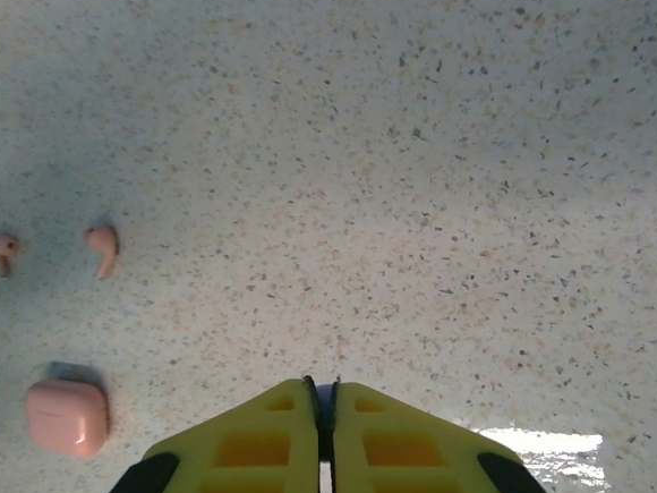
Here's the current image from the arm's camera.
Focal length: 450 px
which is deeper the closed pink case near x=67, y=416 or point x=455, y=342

The closed pink case near x=67, y=416.

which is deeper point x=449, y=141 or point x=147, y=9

Point x=147, y=9.

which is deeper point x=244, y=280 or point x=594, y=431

Point x=244, y=280.

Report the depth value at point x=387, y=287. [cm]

Around 20.0 cm.

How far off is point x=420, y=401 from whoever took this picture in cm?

Around 19.8 cm.

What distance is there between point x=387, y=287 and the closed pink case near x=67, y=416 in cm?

Around 21.0 cm.

